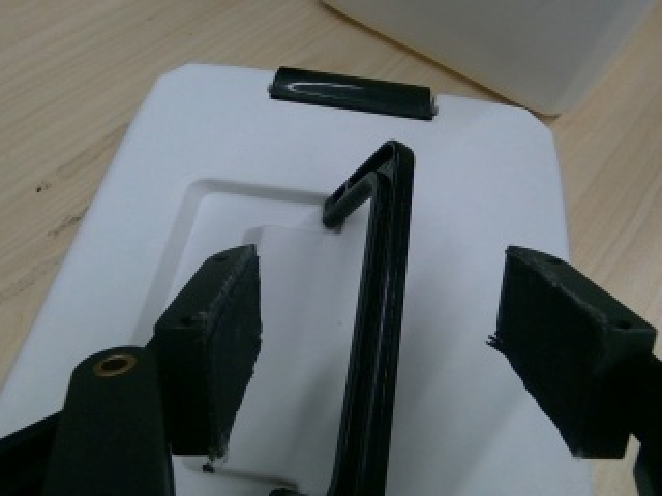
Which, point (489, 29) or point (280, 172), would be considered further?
point (489, 29)

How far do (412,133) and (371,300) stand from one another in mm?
118

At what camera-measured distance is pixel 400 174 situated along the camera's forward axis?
9.6 cm

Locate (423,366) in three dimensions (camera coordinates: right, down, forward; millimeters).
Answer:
(30, 39, 145)

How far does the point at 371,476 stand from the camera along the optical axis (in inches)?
3.43

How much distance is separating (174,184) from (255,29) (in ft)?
0.408

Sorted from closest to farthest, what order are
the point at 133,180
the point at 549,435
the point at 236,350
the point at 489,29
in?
the point at 236,350
the point at 549,435
the point at 133,180
the point at 489,29

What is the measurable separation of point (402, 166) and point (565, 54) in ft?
0.447

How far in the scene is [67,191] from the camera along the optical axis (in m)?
0.198

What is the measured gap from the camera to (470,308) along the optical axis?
0.153 m

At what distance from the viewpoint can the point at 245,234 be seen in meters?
0.167

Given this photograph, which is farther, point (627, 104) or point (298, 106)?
point (627, 104)

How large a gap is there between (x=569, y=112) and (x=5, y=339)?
26.9cm

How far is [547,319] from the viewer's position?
8.3cm

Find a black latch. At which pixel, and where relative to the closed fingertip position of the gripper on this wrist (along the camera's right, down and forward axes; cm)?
(352,91), offset (-0.3, -7.4, 7.7)

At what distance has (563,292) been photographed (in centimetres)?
7.9

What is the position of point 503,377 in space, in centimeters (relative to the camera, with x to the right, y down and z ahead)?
(5.6, 4.2, 14.4)

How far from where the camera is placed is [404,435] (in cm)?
13.7
